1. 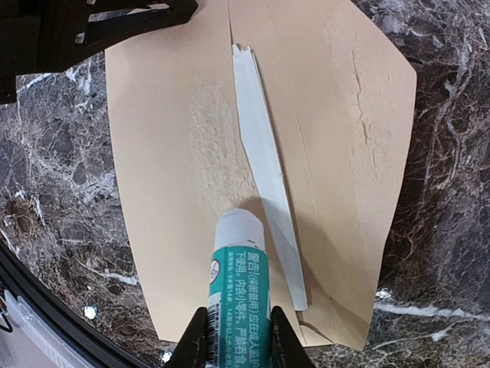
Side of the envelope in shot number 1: left.
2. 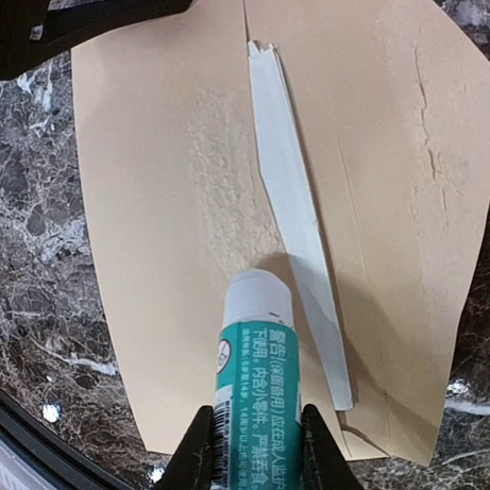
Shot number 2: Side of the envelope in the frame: left.
